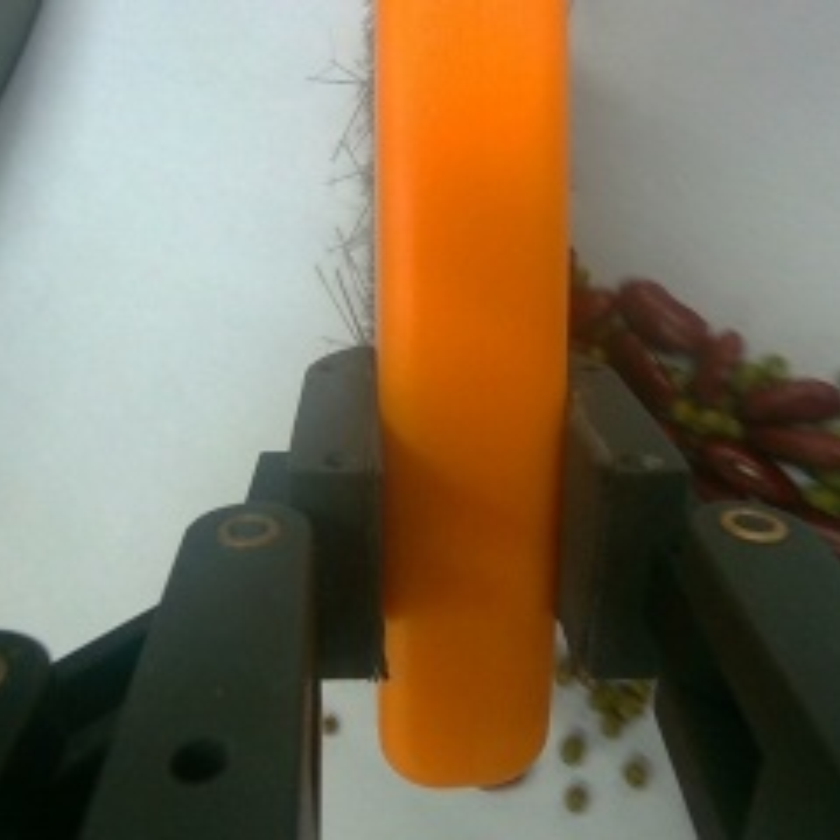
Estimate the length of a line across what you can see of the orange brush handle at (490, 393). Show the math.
True size: about 1.8 cm
Edge pixels: (379, 393), (565, 393)
Apparent size = 565 - 379 = 186 px
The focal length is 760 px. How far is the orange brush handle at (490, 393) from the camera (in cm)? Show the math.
Distance from the camera = focal length * true size / apparent size = 760 * 1.8 / 186 = 7.4 cm
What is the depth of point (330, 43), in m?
0.158
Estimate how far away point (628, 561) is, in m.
0.069
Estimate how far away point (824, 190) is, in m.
0.114
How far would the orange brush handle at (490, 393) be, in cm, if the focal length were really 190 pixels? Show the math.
Distance from the camera = focal length * true size / apparent size = 190 * 1.8 / 186 = 1.8 cm
